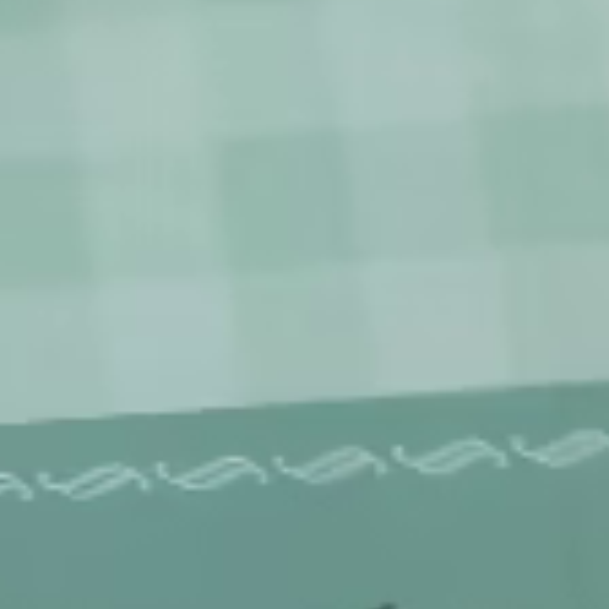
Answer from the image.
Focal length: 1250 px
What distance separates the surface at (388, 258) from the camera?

The depth of the surface at (388, 258) is 38.4 cm.

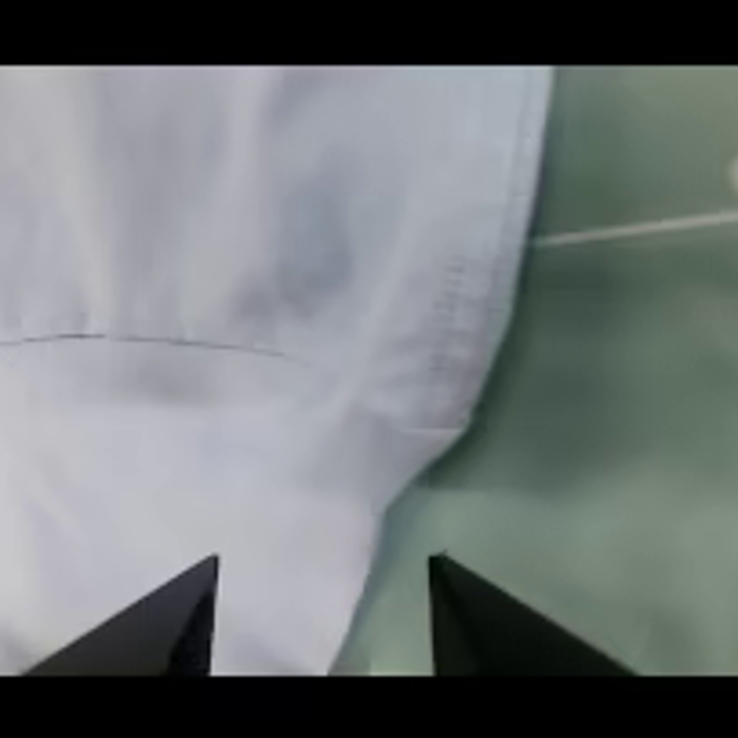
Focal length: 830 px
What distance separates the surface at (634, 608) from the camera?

The depth of the surface at (634, 608) is 17.4 cm.

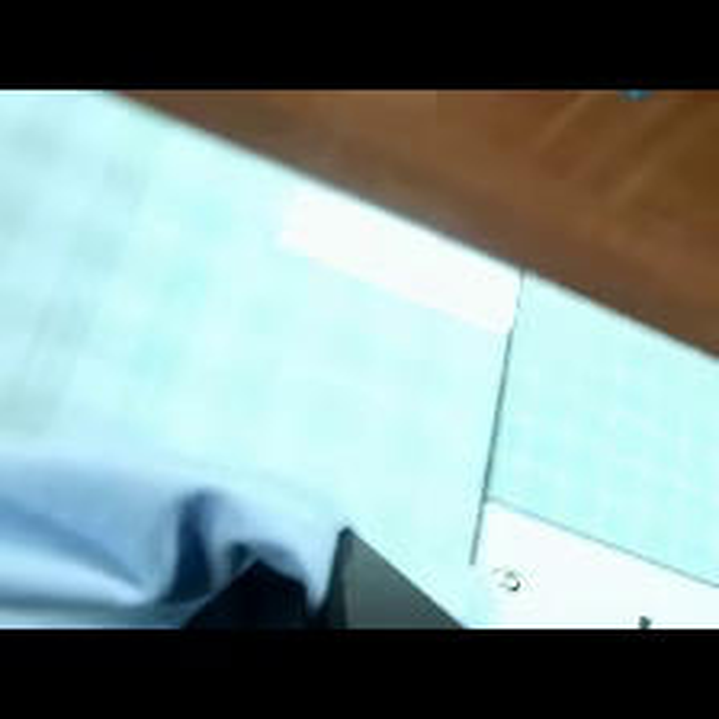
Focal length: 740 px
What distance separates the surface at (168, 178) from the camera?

The depth of the surface at (168, 178) is 68.5 cm.

